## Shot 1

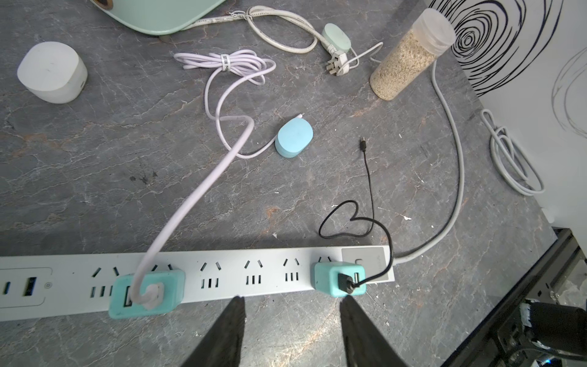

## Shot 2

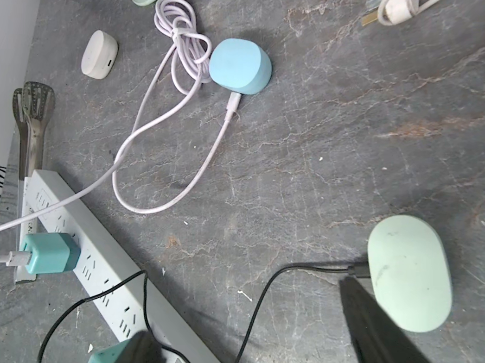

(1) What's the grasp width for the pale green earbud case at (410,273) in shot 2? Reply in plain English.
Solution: In reality, the pale green earbud case at (410,273) in shot 2 is 4.5 centimeters wide.
